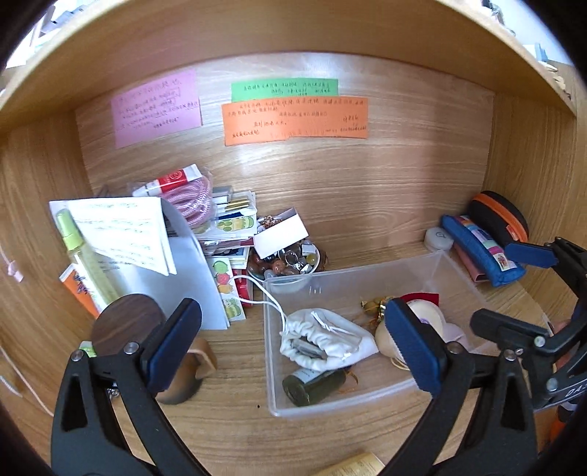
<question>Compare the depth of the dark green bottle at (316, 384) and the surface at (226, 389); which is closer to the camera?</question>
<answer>The dark green bottle at (316, 384)</answer>
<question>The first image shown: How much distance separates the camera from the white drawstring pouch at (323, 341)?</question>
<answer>Roughly 18.4 centimeters</answer>
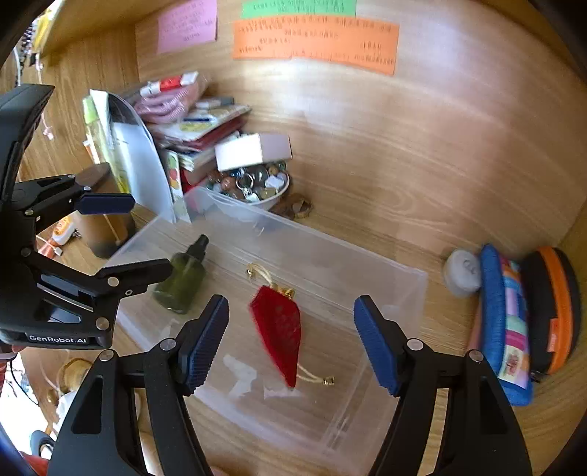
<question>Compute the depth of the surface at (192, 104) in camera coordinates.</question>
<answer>Roughly 23.3 centimeters</answer>
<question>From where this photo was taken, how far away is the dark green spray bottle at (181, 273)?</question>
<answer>Roughly 20.3 centimeters</answer>
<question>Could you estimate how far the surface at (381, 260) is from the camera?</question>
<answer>Roughly 17.8 centimeters</answer>
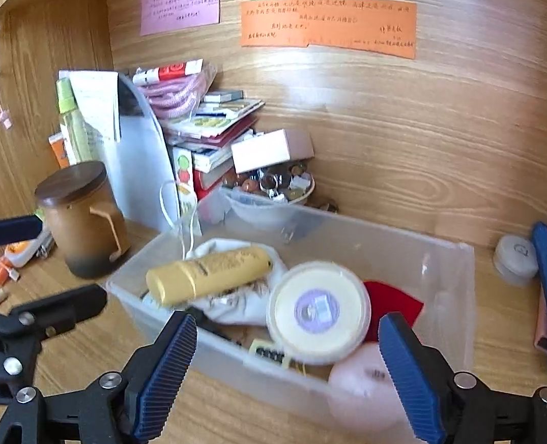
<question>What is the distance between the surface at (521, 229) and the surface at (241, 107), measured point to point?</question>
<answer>Roughly 37.5 centimeters</answer>
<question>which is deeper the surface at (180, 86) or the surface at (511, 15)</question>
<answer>The surface at (180, 86)</answer>
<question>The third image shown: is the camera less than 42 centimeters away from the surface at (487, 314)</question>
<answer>Yep</answer>
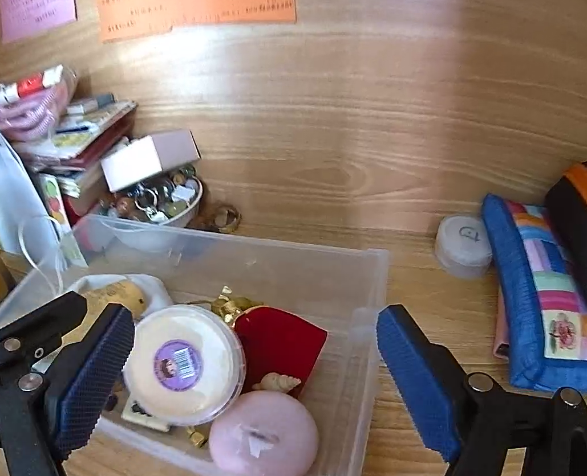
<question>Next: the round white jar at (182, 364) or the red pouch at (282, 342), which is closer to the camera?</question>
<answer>The round white jar</answer>
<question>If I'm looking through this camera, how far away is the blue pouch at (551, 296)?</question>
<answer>Roughly 20.2 centimeters</answer>
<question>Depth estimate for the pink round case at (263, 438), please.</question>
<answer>Roughly 16.1 centimeters</answer>
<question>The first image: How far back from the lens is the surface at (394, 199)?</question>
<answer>Roughly 36.8 centimeters</answer>
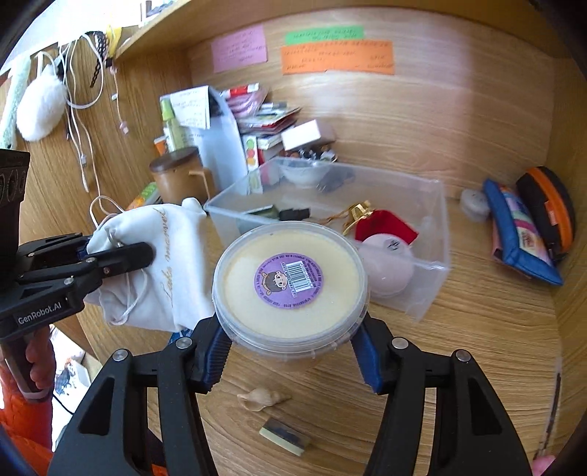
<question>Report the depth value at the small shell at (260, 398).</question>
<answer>Roughly 14.1 centimeters</answer>
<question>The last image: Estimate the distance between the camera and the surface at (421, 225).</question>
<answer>Roughly 27.8 centimeters</answer>
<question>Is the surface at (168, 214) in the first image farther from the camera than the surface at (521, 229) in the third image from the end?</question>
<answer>Nope</answer>
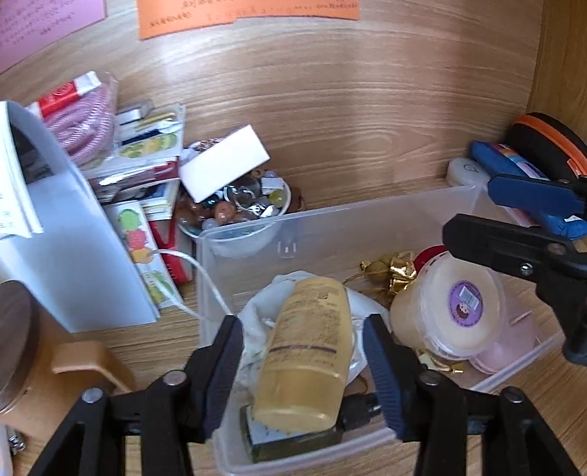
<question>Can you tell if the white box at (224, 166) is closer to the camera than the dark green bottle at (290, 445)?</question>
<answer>Nope</answer>
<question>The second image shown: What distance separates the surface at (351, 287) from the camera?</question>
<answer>Roughly 22.0 centimeters</answer>
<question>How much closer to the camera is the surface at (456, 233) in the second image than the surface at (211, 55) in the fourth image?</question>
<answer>4.5 centimeters</answer>
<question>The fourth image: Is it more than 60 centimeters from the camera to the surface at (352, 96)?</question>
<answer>Nope</answer>
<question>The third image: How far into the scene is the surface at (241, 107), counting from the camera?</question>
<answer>Roughly 35.0 centimeters</answer>
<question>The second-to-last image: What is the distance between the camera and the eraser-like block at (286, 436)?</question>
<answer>Roughly 11.1 centimeters</answer>
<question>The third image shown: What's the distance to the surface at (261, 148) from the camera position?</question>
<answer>Roughly 33.8 centimeters</answer>
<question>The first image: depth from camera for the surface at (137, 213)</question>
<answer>Roughly 14.7 centimeters</answer>
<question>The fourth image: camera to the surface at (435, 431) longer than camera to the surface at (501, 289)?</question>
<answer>Nope</answer>
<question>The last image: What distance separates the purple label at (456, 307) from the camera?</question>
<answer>Roughly 14.8 centimeters</answer>
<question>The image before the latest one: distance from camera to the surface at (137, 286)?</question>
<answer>Roughly 13.3 centimeters</answer>
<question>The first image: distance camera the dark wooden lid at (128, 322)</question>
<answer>Roughly 15.7 centimeters</answer>
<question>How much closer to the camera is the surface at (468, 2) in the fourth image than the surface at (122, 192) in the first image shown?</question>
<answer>7.1 centimeters</answer>
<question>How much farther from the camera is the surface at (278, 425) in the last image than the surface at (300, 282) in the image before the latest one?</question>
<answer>2.5 centimeters</answer>
